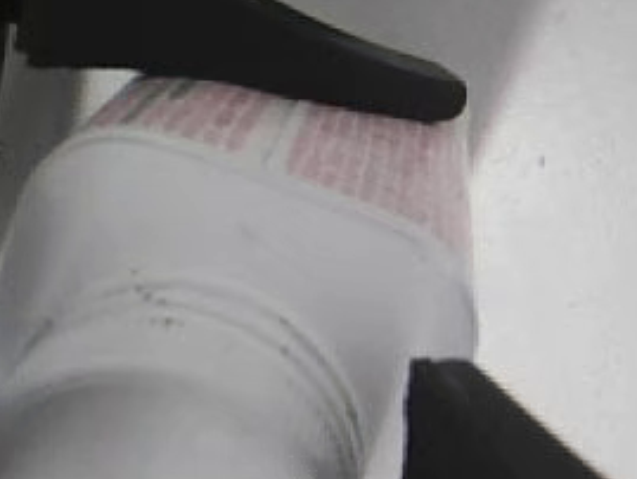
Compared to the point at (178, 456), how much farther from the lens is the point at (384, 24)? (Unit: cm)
The distance from the camera to the point at (384, 24) exceeds that to the point at (178, 456) by 10.5 cm.
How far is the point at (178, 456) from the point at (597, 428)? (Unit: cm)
A straight line from the point at (178, 456) to the point at (597, 428) would be 14.6 cm long.
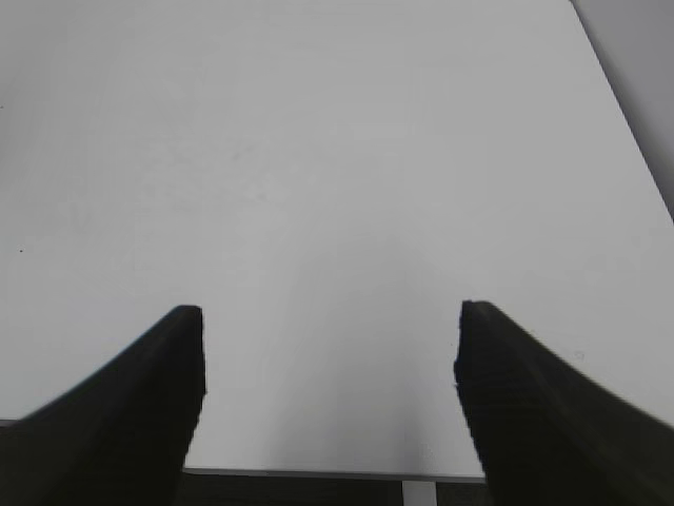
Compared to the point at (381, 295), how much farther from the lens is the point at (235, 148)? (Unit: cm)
The distance from the camera to the point at (235, 148) exceeds that to the point at (381, 295) by 8.6 cm.
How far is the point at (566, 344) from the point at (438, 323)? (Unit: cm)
A straight line from the point at (566, 344) to the point at (438, 323) would be 9.1 cm long.
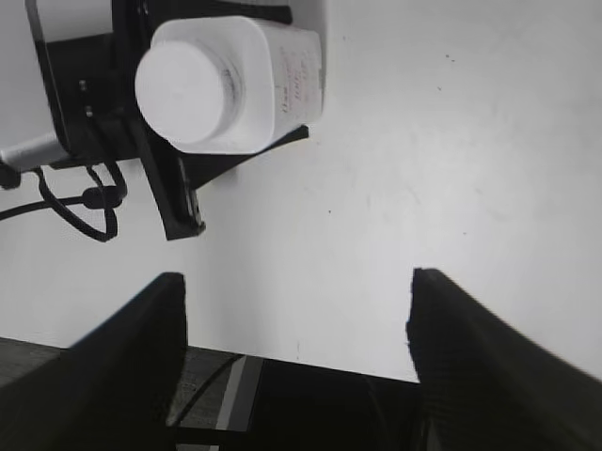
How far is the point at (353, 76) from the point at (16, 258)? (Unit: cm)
A straight line from the point at (353, 76) to the point at (16, 258) would be 34.1 cm long.
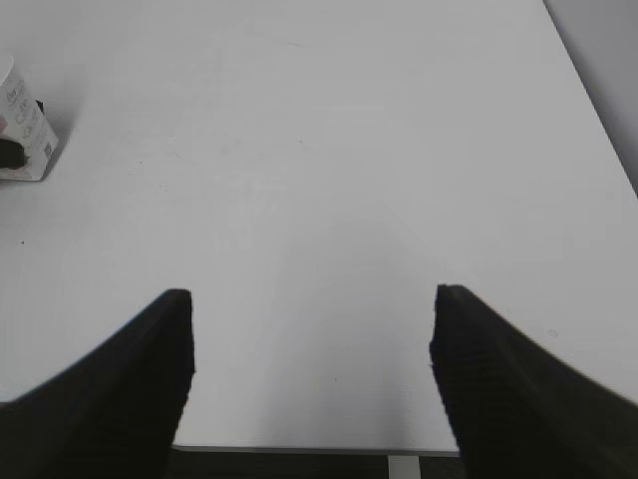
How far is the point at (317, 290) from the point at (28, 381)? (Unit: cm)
A straight line from the point at (317, 290) to the point at (28, 381) would be 20.6 cm long.
